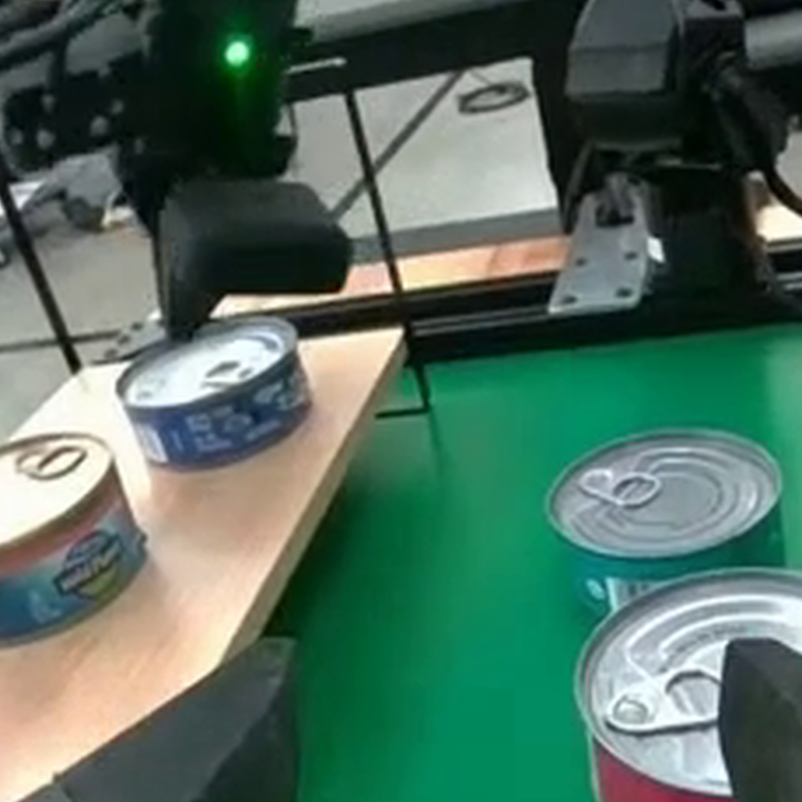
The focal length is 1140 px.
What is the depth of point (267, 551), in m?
0.427
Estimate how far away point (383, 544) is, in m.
0.496
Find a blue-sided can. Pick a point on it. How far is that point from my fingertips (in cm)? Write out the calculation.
Where the fingertips would meet: at (518, 685), depth: about 11.0 cm
Blue-sided can: at (211, 390), depth: about 48.6 cm
Ahead = object depth - fingertip depth = 48.6 - 11.0 = 37.6 cm
Right of the fingertips: about -9.6 cm
Down from the fingertips: about -6.0 cm
Total distance = sqrt(ahead^2 + right^2 + down^2) = sqrt(37.6^2 + (-9.6)^2 + (-6.0)^2) = 39.3 cm
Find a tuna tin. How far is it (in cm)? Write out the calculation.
Pixel: (663, 499)
Edges: (569, 538), (778, 479)
Size in pixels = sqrt((778 - 569)^2 + (538 - 479)^2) = 217 px
True size: about 7.8 cm
Distance = focal length * true size / size in pixels = 1140 * 7.8 / 217 = 41.0 cm
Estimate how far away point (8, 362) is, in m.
3.273
